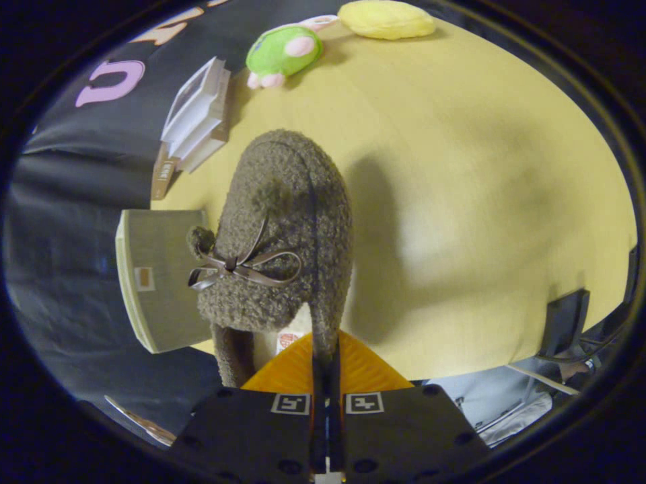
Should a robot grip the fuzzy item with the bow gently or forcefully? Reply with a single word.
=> Gently
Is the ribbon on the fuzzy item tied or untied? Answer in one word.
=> Tied
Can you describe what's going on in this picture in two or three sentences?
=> A gripper with orange fingers is at a fuzzy grey-brown item with a thin ribbon bow, above a pale yellow wooden table. Around the table's edge are a green and pink plush toy, a yellow soft-looking object, some books or boxes and a pale container. Dark fabric with pastel letters on it is visible to the left.
Give me the range from the camera to the desk located at (465, 168).
=> Along the camera's viewing axis, the desk located at (465, 168) is 17.6 cm out.
